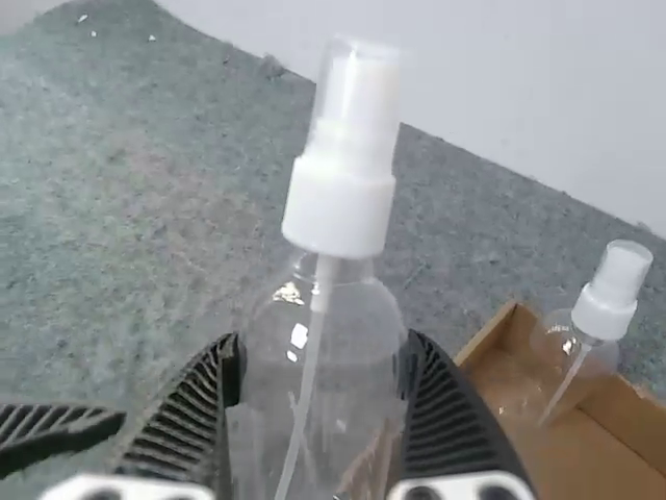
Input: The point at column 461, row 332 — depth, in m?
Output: Roughly 0.333 m from the viewpoint.
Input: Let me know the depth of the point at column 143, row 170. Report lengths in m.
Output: The point at column 143, row 170 sits about 0.415 m away.
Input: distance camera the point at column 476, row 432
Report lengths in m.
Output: Roughly 0.088 m from the viewpoint.
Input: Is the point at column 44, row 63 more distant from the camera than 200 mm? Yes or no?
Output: yes
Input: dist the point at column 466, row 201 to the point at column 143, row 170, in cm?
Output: The distance is about 28.8 cm.
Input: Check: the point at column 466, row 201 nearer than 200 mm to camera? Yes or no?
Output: no
